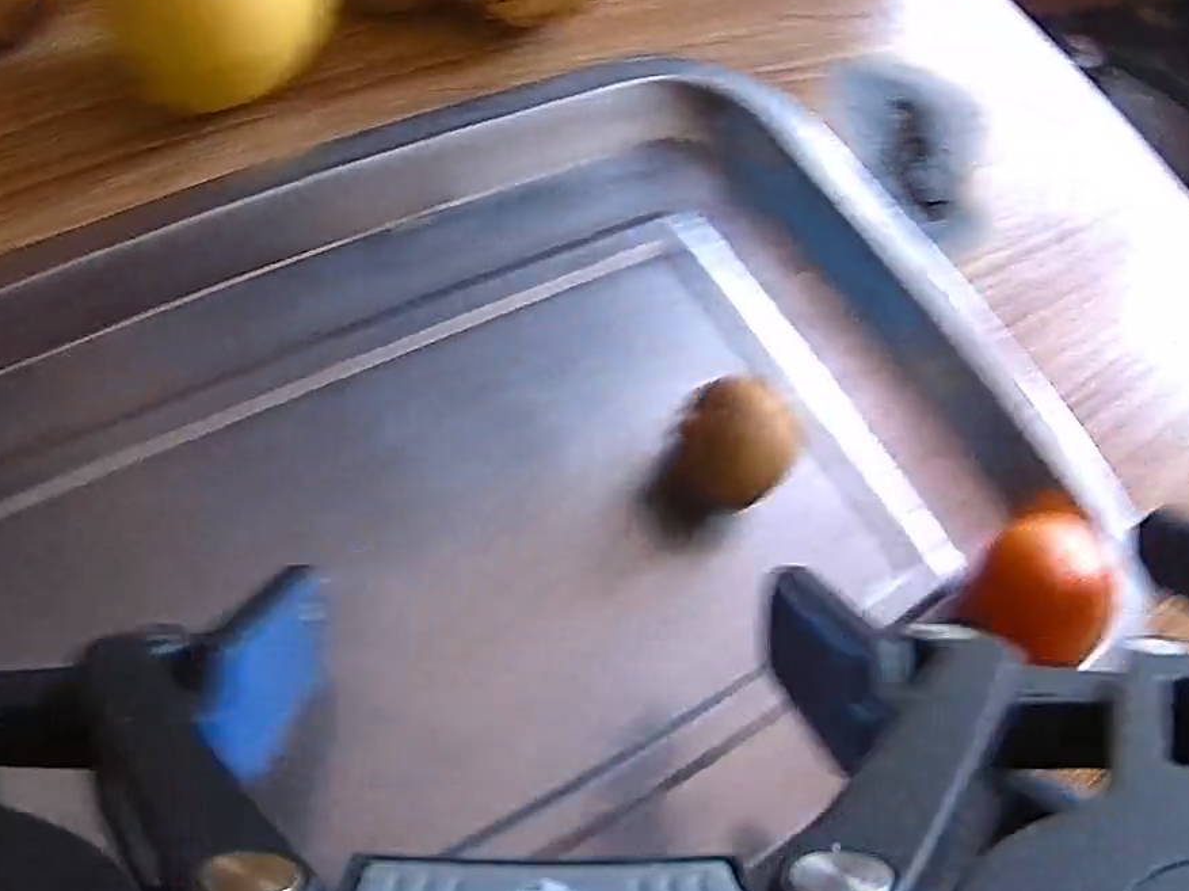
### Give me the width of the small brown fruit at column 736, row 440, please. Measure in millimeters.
About 26 millimetres

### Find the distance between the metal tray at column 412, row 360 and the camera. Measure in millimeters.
About 225 millimetres

